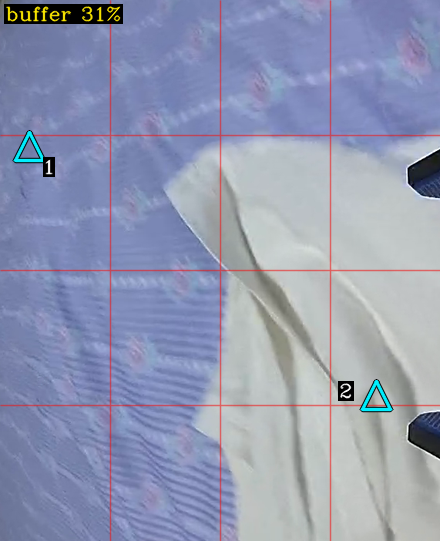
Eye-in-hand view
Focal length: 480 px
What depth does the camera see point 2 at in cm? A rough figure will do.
19
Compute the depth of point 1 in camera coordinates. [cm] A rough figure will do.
51
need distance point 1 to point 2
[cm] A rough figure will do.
47
